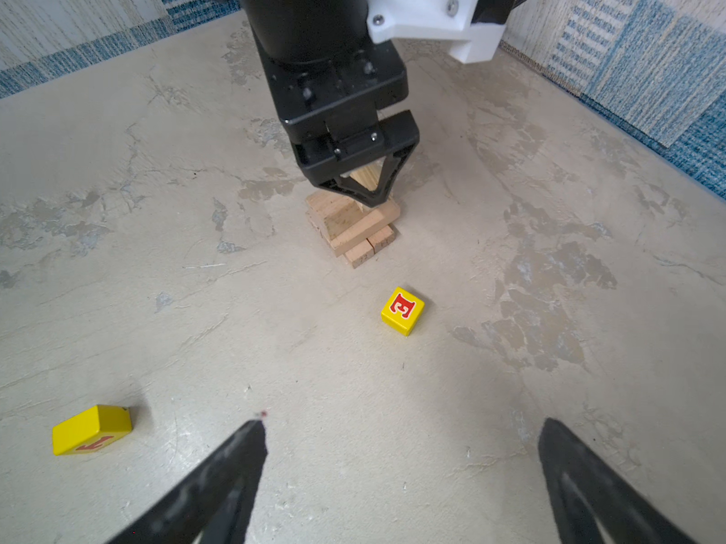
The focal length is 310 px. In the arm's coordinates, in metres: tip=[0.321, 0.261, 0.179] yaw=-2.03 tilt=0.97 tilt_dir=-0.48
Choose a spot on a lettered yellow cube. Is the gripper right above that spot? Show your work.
Lettered yellow cube: pixel (101, 424)
Going straight down, the gripper lands at: (393, 445)
Offset right in the picture ≈ -0.203 m
Offset up in the picture ≈ 0.013 m
Picture right, in the arm's axes = (cos(yaw), sin(yaw)) = (cos(-2.03), sin(-2.03)) = (-0.443, -0.896)
Picture up, in the arm's axes = (-sin(yaw), cos(yaw)) = (0.896, -0.443)
Move = offset right * picture right + offset up * picture up = -0.203 * (-0.443, -0.896) + 0.013 * (0.896, -0.443) = (0.102, 0.176) m
Goal = tip + move = (0.321, 0.261) + (0.102, 0.176) = (0.423, 0.437) m
Distance to move = sqrt(0.102^2 + 0.176^2) = 0.203 m
Lined up (within 0.02 m)? 0.203 >= 0.02, so no
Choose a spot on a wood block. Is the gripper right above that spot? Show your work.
Wood block: pixel (361, 252)
Going straight down, the gripper lands at: (393, 445)
Offset right in the picture ≈ -0.031 m
Offset up in the picture ≈ 0.151 m
Picture right, in the arm's axes = (cos(yaw), sin(yaw)) = (cos(-2.03), sin(-2.03)) = (-0.443, -0.896)
Picture up, in the arm's axes = (-sin(yaw), cos(yaw)) = (0.896, -0.443)
Move = offset right * picture right + offset up * picture up = -0.031 * (-0.443, -0.896) + 0.151 * (0.896, -0.443) = (0.149, -0.039) m
Goal = tip + move = (0.321, 0.261) + (0.149, -0.039) = (0.470, 0.222) m
Distance to move = sqrt(0.149^2 + (-0.039)^2) = 0.154 m
Lined up (within 0.02 m)? 0.154 >= 0.02, so no
